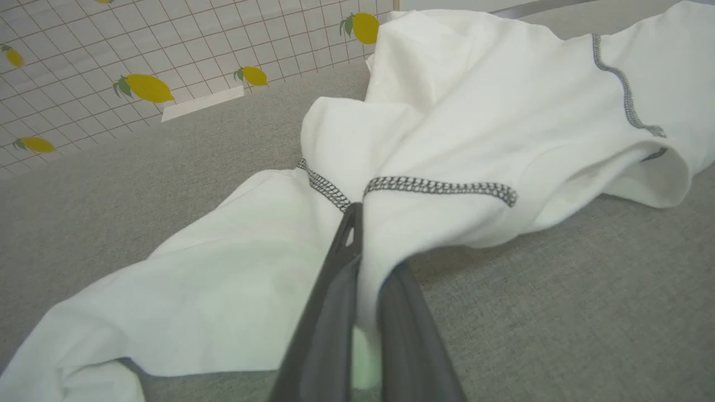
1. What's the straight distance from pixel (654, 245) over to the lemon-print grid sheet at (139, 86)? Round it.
About 94 cm, straight-line.
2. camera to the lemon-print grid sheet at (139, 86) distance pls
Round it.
Maybe 67 cm.
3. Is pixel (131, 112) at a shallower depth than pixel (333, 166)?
no
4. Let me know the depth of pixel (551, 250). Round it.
It's roughly 14 cm from the lens.
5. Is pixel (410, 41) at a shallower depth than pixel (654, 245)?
no
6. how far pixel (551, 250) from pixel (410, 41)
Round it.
Straight line: 19 cm.
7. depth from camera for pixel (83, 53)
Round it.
About 58 cm.
